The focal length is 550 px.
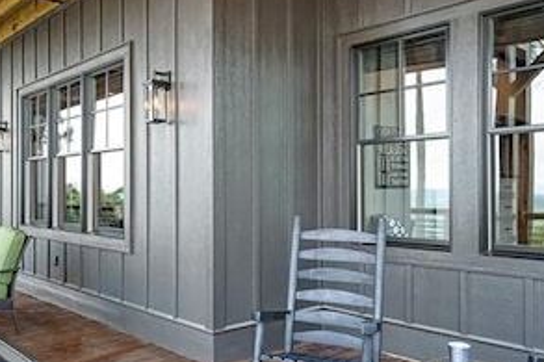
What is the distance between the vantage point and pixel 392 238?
4543mm

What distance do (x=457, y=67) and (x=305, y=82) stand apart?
48.4 inches

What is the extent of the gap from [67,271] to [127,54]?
2487mm

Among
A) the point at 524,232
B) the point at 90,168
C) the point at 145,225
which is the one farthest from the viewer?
the point at 90,168

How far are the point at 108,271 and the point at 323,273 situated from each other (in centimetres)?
265

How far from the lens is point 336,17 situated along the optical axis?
4.87m

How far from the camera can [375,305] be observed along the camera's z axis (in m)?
3.02

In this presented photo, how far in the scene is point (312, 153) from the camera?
4.87 metres

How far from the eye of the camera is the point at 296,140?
4725mm

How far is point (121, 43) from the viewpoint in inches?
199

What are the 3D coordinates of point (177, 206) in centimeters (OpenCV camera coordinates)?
(-77, 21, 436)

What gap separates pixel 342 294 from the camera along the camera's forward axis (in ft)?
10.7

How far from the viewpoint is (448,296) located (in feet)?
13.7

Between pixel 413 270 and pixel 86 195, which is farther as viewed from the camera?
pixel 86 195

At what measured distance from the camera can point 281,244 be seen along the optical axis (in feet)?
14.9

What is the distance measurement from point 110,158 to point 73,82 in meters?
1.19

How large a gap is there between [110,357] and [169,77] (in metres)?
2.25

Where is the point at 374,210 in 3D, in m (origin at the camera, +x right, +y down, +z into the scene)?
(0.83, 0.25, 4.75)

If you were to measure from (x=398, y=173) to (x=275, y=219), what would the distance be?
1058 mm

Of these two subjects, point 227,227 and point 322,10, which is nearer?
point 227,227

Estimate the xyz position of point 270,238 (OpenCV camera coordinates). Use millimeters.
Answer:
(-32, 467, 4482)

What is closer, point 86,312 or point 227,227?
point 227,227

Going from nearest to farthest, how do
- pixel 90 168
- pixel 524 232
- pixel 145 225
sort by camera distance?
pixel 524 232
pixel 145 225
pixel 90 168
